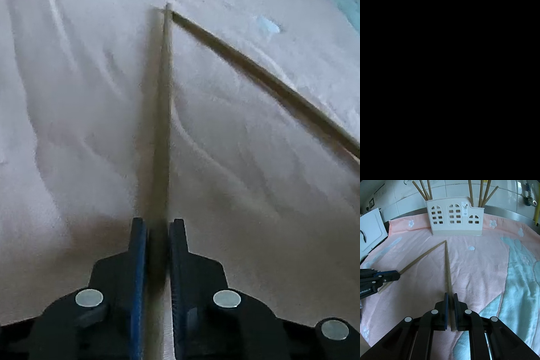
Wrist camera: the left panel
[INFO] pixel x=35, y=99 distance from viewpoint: 15.9 cm
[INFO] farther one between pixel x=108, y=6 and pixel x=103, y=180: pixel x=108, y=6
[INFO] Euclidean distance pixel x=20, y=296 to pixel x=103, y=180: 5.8 cm
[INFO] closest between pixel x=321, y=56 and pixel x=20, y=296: pixel x=20, y=296
